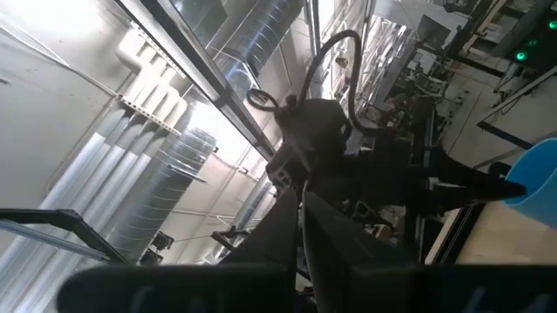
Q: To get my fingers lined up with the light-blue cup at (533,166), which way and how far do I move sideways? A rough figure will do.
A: 29 cm to the right
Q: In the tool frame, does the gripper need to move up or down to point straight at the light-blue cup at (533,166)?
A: down
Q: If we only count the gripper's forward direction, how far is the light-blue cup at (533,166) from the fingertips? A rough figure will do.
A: 21 cm
